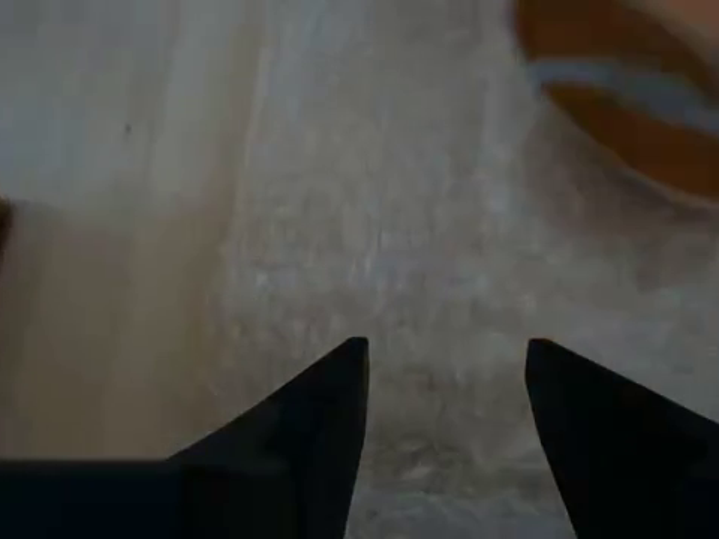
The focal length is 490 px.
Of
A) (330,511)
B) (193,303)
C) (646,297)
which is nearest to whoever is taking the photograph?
(330,511)

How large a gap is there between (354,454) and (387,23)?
152mm

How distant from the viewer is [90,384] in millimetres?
181

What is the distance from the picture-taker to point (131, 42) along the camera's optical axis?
0.726 ft

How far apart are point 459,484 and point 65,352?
5.95 inches

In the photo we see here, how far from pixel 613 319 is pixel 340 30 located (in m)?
0.140

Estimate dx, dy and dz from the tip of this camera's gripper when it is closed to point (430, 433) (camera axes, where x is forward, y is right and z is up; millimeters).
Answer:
(27, 1, -26)

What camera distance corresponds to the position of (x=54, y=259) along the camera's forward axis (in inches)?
7.99

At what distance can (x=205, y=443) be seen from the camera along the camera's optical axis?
0.206 feet

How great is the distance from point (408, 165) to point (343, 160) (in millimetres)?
23

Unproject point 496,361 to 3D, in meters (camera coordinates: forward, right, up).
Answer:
(0.134, 0.039, -0.026)

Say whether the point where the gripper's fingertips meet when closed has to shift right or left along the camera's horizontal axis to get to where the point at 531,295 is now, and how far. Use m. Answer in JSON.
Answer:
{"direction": "right", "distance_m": 0.030}

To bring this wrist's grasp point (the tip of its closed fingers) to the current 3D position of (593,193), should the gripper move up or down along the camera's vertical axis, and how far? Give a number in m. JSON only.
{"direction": "up", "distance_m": 0.042}

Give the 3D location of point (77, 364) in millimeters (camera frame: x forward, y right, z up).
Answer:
(185, -103, -35)

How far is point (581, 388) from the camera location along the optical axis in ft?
0.251

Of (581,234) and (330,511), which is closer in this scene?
(330,511)

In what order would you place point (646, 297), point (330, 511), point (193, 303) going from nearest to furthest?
1. point (330, 511)
2. point (646, 297)
3. point (193, 303)

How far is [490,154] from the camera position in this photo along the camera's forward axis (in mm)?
150

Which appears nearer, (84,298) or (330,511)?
(330,511)

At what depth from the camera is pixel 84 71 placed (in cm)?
22.7

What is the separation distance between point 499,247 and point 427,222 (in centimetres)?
2.4

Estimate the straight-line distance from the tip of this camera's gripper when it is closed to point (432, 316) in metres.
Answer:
0.036

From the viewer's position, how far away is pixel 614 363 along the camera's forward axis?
0.406 feet

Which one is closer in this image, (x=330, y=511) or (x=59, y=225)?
(x=330, y=511)

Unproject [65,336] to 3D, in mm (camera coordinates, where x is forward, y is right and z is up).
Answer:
(191, -110, -25)

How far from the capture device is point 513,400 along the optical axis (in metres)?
0.130

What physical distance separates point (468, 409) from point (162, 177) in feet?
0.471
